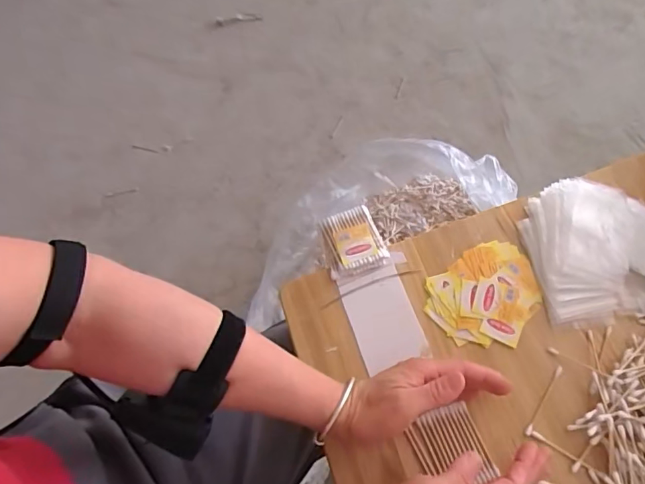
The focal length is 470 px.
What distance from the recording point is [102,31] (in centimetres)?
147.0

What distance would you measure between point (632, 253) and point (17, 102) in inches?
59.74

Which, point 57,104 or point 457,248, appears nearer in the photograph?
point 457,248

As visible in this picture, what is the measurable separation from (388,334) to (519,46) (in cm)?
130.0

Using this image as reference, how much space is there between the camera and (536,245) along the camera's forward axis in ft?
1.494

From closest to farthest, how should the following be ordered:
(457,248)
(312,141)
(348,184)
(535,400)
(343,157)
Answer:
(535,400)
(457,248)
(348,184)
(343,157)
(312,141)

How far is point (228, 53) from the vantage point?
1.456 meters

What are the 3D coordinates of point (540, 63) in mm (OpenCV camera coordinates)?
(600, -493, 1182)

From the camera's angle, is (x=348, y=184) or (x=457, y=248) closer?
(x=457, y=248)

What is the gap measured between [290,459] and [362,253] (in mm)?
217

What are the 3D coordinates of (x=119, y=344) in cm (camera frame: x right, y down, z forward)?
(-12.3, 6.3, 32.8)

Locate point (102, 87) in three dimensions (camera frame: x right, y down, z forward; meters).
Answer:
(-0.599, -0.437, 1.416)

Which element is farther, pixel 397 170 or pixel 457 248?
pixel 397 170

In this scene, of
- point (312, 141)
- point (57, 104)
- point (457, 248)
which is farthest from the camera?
point (57, 104)

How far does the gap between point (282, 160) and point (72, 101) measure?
632 mm

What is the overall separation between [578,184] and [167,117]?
3.869 feet

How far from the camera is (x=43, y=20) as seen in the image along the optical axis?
4.831 feet

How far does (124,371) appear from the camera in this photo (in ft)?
1.120

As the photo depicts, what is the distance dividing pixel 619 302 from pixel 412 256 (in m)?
0.208

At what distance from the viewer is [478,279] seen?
45.0cm

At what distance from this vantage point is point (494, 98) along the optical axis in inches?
45.99

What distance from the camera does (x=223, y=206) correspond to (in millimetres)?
1139

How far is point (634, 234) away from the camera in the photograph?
16.99 inches
